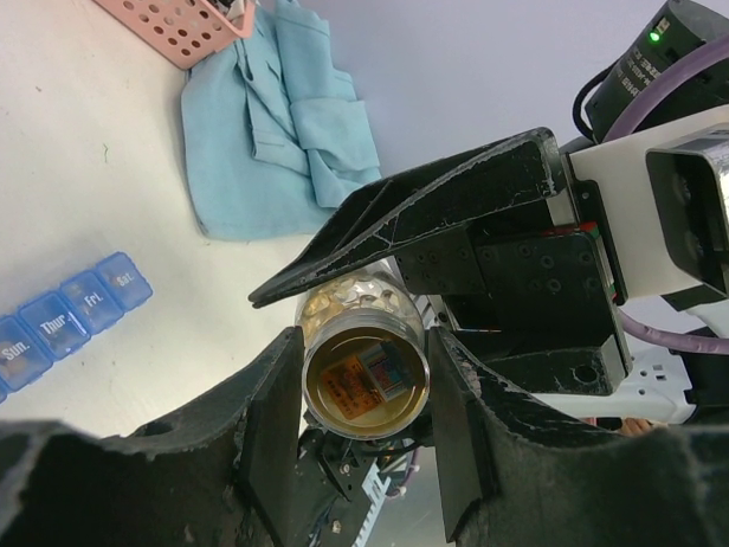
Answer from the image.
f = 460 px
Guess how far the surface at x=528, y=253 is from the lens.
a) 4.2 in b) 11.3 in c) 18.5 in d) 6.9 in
d
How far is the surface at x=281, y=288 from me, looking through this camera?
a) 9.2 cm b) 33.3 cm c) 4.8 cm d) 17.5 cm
d
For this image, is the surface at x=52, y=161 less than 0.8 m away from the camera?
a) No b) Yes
b
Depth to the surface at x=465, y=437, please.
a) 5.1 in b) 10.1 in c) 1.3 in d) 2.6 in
d
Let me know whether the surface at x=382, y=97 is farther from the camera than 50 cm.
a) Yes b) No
a
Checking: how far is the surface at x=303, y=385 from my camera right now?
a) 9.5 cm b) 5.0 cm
a
